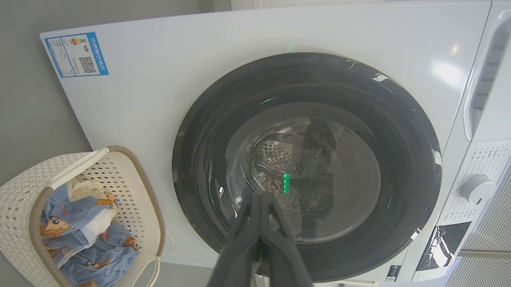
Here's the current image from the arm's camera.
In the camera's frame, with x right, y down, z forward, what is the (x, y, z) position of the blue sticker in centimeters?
(-30.9, -17.2, 38.4)

